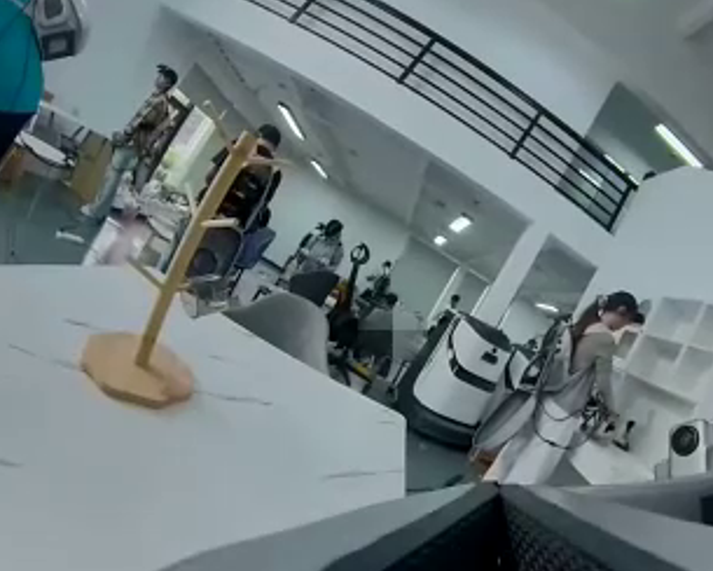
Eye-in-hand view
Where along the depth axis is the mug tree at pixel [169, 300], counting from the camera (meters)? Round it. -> approximately 0.49 meters
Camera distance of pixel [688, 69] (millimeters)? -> approximately 2540 millimeters
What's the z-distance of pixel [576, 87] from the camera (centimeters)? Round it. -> approximately 335 centimeters
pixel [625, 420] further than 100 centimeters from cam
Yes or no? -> yes
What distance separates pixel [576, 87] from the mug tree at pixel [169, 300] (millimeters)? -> approximately 4617 millimeters
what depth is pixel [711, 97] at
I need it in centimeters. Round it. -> approximately 252 centimeters
